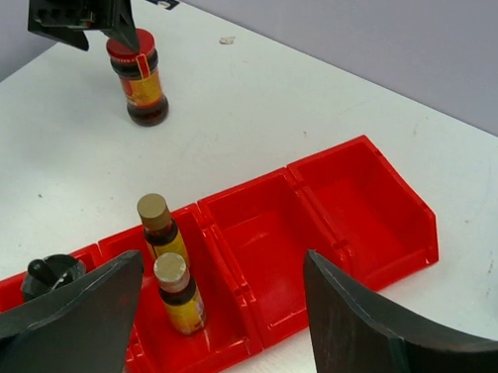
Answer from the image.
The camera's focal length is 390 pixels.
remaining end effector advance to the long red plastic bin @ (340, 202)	28.1 cm
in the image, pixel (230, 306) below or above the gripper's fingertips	Below
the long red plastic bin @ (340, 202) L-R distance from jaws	14.8 cm to the right
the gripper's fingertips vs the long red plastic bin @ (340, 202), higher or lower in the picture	Lower
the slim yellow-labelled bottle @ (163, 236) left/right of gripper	Left
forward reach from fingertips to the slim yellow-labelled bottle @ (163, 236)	15.3 cm
